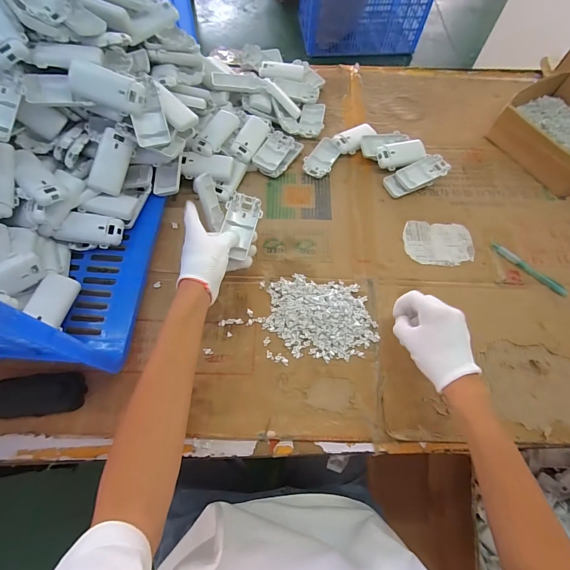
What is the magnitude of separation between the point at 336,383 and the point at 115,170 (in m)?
0.449

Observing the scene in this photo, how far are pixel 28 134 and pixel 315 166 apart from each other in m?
0.437

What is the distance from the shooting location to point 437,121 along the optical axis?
68.3cm

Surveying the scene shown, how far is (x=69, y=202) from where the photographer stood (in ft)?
1.568

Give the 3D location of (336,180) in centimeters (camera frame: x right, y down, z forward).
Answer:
(9.3, -18.7, 60.4)

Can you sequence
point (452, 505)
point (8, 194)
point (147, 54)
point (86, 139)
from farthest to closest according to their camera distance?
point (452, 505)
point (147, 54)
point (86, 139)
point (8, 194)

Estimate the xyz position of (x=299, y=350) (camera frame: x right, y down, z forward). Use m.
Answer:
(0.021, 0.094, 0.488)

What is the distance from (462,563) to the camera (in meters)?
0.597

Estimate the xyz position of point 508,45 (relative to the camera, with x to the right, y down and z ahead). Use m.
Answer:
(0.719, -0.771, 1.084)

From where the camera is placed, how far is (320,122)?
64.8cm

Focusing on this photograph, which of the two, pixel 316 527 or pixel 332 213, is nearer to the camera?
pixel 316 527

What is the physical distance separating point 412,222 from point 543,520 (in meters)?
0.420

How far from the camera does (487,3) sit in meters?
1.765

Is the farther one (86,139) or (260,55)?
(260,55)

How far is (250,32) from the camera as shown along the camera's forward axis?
1781mm

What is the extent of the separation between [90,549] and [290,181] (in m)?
0.550

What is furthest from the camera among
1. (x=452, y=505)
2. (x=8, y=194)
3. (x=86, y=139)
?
(x=452, y=505)

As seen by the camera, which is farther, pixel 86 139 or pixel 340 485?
pixel 340 485

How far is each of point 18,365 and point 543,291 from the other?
77.9cm

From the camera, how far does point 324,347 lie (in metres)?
0.488

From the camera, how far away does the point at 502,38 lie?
1.104 metres

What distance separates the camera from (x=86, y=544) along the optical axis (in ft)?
0.973

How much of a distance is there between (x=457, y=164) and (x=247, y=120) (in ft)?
1.297
